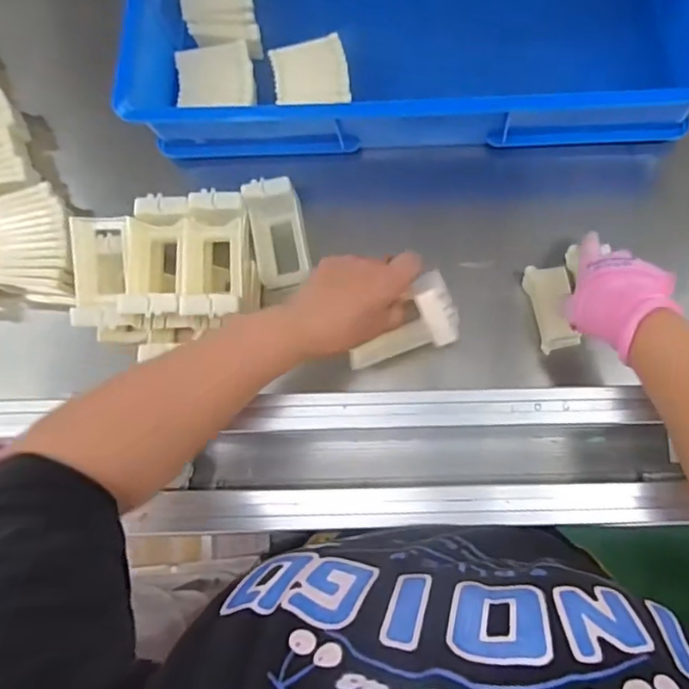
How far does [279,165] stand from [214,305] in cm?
22.7

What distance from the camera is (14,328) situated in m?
0.750

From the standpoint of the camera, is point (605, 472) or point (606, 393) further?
point (605, 472)

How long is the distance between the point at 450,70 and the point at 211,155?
29.8cm

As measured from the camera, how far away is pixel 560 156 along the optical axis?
628 millimetres

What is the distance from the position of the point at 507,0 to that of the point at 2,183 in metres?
0.610

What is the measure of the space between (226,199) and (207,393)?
262 mm

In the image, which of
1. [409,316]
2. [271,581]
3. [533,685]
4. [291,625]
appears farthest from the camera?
[409,316]

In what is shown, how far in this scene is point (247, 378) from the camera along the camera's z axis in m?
0.405

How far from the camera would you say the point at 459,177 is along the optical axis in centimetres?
66.2

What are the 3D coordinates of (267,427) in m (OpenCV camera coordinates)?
(-0.053, 0.062, 0.466)

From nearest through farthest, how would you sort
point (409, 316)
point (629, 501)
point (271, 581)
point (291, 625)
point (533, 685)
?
point (533, 685)
point (291, 625)
point (271, 581)
point (629, 501)
point (409, 316)

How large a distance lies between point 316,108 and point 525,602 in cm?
52.4

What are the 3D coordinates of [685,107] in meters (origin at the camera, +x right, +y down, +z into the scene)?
(0.374, -0.259, 0.565)

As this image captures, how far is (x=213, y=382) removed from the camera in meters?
0.392

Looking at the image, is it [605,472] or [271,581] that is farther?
[605,472]

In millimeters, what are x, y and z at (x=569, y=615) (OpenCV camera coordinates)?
(110, 129, 271)

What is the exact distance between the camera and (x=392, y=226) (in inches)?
27.42

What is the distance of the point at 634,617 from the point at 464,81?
59.9 cm

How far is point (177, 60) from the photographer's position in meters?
0.672

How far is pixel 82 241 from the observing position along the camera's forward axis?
59.4 cm

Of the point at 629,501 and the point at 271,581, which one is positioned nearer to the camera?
the point at 271,581

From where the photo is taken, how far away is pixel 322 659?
0.259m
